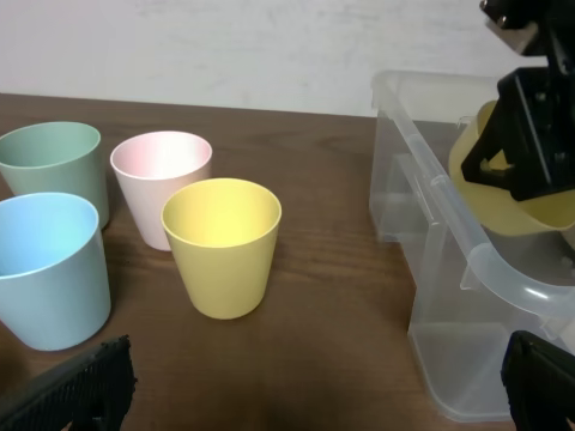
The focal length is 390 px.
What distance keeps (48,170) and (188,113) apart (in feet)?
1.012

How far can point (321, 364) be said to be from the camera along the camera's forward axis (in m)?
0.265

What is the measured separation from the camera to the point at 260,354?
27.0 centimetres

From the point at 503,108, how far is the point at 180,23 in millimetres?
467

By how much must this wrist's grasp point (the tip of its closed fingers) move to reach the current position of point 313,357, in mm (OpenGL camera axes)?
(13, -65, -174)

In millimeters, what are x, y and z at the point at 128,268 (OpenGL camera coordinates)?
(-132, -44, -331)

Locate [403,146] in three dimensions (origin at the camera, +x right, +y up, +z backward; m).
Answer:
(0.076, 0.045, -0.252)

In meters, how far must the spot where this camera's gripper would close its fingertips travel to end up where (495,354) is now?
0.138

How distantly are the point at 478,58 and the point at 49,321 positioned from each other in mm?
579

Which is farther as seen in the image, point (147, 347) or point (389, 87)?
point (389, 87)

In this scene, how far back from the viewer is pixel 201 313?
297 millimetres

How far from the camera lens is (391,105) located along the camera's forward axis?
0.291 metres

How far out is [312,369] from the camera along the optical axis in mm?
262

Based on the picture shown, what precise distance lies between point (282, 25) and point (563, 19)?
1.288 feet

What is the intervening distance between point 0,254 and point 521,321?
0.307 m

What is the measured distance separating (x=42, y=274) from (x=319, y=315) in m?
0.182

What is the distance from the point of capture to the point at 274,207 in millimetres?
264

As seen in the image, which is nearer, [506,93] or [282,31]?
[506,93]

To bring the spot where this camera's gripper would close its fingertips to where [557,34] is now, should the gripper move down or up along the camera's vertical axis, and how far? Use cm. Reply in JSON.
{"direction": "up", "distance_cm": 13.1}

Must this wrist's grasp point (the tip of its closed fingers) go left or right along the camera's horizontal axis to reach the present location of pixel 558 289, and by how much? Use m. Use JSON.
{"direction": "right", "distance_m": 0.105}

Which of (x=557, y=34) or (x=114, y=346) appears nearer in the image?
(x=114, y=346)

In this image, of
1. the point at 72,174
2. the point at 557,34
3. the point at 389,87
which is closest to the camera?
the point at 557,34

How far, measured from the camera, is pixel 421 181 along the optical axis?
218 millimetres

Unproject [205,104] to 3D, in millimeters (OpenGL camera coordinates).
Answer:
(-125, 170, -604)

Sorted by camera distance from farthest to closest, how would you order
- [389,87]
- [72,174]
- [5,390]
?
[389,87] → [72,174] → [5,390]

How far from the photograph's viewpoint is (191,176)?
299 mm

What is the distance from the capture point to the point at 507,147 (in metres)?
0.204
